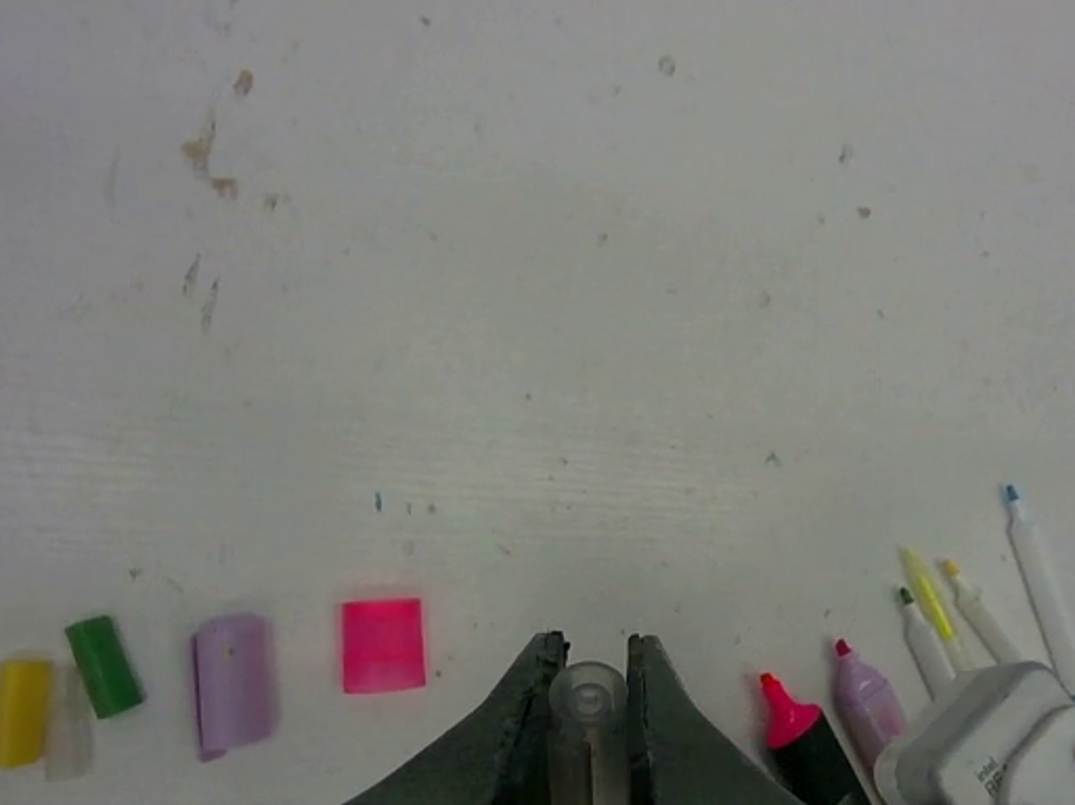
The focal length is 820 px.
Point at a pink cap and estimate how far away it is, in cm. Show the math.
Pixel: (382, 629)
Edge pixels: (383, 600), (383, 690)
Size in pixels = 690 - 600 = 90 px
Real size ~ 3.0 cm
Depth = focal length * real size / size in pixels = 820 * 3.0 / 90 = 27.3 cm
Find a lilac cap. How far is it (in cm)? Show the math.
Pixel: (233, 644)
Edge pixels: (228, 616), (238, 745)
Size in pixels = sqrt((238 - 228)**2 + (745 - 616)**2) = 129 px
Real size ~ 4.0 cm
Depth = focal length * real size / size in pixels = 820 * 4.0 / 129 = 25.4 cm
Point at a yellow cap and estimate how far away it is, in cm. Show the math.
Pixel: (24, 680)
Edge pixels: (14, 766), (26, 658)
Size in pixels = sqrt((26 - 14)**2 + (766 - 658)**2) = 109 px
Real size ~ 3.2 cm
Depth = focal length * real size / size in pixels = 820 * 3.2 / 109 = 24.1 cm
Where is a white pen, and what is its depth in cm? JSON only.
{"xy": [1048, 606], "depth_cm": 39.3}
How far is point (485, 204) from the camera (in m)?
0.31
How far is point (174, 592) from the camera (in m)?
0.26
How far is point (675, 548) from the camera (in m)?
0.33
